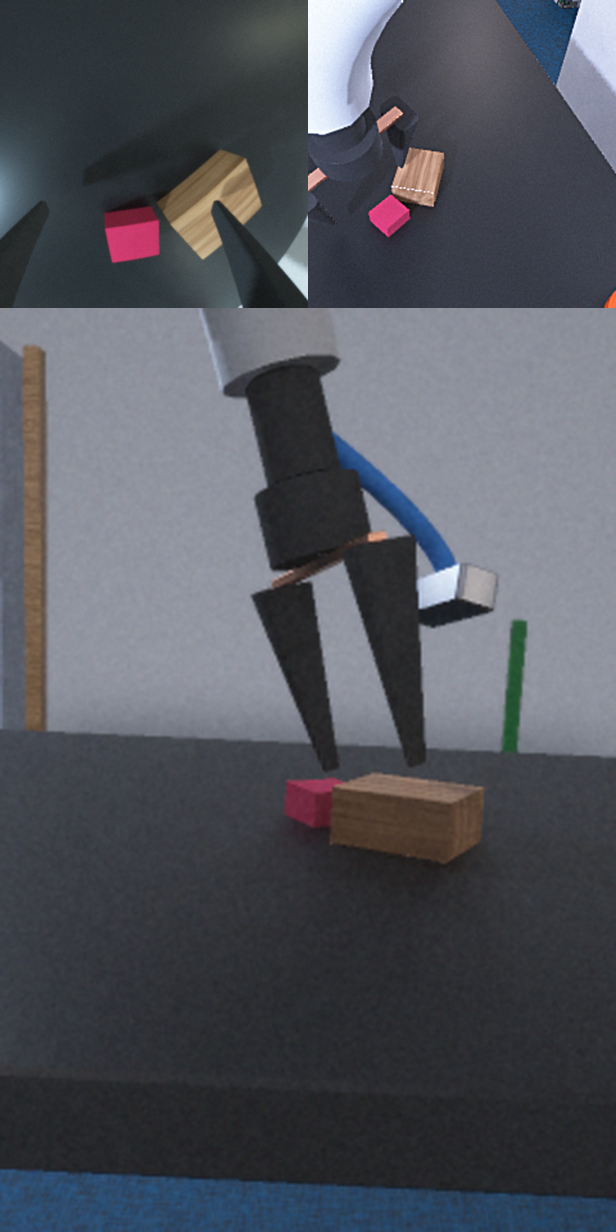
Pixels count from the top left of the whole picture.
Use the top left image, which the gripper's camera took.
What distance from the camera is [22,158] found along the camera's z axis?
0.097 meters

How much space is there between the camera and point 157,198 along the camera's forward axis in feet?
0.428

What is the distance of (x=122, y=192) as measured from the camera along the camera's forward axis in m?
0.122

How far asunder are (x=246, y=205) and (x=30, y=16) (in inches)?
8.06

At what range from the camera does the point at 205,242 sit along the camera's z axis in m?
0.116

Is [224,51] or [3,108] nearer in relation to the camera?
[3,108]

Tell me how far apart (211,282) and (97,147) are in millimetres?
213

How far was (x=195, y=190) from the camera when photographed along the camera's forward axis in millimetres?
116

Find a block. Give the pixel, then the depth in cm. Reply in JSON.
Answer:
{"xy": [199, 195], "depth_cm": 10.9}

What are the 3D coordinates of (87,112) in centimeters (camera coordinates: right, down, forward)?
(-4.1, -2.6, 10.4)

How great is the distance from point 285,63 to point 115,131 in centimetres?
19.0

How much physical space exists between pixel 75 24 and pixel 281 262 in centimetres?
68.5

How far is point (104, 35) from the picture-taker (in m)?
0.096

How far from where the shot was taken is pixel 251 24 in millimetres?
123

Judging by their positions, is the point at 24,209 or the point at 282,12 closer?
the point at 24,209

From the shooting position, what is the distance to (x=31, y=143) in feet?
0.319

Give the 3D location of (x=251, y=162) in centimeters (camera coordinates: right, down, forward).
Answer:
(9.1, 0.7, 15.1)
